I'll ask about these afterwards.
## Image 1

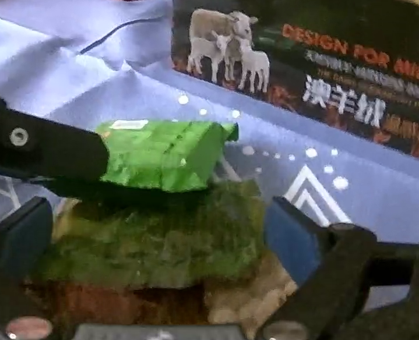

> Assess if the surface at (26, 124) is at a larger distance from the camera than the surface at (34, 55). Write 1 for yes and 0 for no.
0
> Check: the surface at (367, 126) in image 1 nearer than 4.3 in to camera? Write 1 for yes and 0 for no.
0
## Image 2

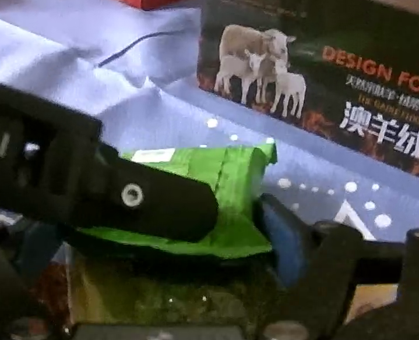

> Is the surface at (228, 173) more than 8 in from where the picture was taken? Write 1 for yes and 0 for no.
0
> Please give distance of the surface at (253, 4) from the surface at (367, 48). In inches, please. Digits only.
2.7
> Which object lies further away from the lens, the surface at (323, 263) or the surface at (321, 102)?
surface at (321, 102)
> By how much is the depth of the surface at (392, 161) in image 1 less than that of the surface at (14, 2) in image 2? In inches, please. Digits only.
5.8
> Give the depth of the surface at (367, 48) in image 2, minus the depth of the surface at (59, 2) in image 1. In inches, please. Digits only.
-6.9
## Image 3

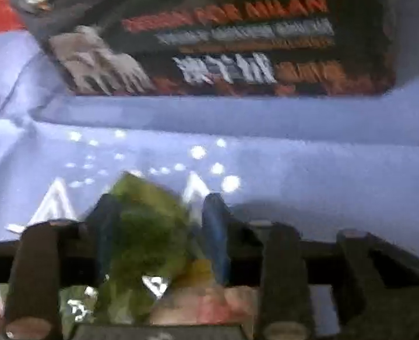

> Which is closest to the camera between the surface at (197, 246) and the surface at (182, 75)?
surface at (197, 246)
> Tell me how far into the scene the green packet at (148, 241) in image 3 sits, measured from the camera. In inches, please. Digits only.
5.5
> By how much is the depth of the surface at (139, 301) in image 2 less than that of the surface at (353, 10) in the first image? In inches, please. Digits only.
3.4
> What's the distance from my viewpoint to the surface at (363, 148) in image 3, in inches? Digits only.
6.2
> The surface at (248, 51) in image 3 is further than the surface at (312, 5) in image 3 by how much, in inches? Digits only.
1.2
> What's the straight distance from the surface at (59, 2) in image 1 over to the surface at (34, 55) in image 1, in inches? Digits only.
4.9
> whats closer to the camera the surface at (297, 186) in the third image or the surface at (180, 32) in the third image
surface at (297, 186) in the third image
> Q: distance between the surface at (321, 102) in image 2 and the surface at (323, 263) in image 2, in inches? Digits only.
6.2
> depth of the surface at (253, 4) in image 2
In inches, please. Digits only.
8.9
